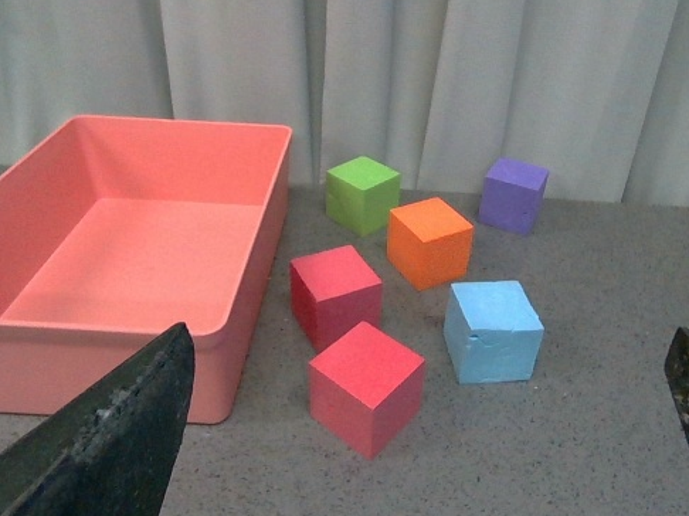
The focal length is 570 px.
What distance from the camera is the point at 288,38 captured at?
62.2 centimetres

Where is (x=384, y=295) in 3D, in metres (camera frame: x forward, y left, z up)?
(0.550, -0.040, -0.036)

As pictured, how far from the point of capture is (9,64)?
690 mm

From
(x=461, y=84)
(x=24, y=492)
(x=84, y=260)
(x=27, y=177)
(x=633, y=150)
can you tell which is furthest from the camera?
(x=633, y=150)

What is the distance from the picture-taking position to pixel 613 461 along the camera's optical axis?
0.399 meters

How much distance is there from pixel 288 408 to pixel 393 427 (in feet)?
0.272

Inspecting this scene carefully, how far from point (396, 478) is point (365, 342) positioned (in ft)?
0.310

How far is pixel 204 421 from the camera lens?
41.4 centimetres

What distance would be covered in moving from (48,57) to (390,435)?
597 mm

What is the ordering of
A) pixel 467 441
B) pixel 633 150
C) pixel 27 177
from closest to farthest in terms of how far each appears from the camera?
pixel 467 441, pixel 27 177, pixel 633 150

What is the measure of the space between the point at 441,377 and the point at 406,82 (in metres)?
0.360

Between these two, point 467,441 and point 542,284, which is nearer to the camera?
point 467,441

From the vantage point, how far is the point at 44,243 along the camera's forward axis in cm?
57.0

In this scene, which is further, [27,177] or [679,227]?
[679,227]

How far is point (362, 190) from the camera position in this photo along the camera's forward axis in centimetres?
59.7

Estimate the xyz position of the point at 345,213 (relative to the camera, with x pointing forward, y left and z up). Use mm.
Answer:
(638, -1, 50)

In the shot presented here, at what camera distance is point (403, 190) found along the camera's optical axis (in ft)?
2.378

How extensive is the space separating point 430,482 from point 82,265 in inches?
15.63

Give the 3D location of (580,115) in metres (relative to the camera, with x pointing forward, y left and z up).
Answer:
(0.644, -0.277, 0.167)

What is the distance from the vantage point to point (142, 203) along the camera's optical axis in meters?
0.673

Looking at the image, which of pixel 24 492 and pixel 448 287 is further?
pixel 448 287

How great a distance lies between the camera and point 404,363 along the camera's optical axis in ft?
1.299

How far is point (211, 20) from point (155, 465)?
62.2cm
